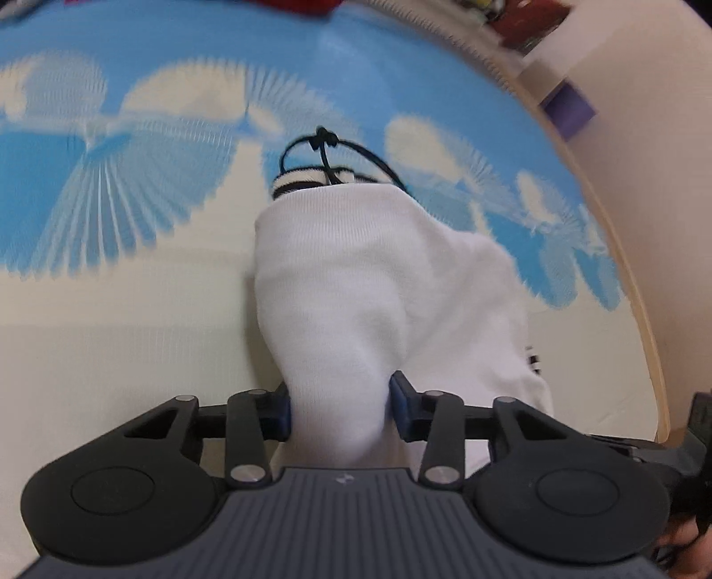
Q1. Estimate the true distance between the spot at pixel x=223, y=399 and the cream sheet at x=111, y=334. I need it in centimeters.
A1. around 8.2 cm

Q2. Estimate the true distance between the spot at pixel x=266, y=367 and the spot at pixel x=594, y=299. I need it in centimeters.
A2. around 62.2 cm

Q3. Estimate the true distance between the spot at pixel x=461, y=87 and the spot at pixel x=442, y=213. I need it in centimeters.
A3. around 53.7 cm

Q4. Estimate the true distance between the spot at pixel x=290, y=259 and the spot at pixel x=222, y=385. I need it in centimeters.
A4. around 9.8 cm

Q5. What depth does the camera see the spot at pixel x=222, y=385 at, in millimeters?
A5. around 187 mm

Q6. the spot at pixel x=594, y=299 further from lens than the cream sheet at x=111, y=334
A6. yes

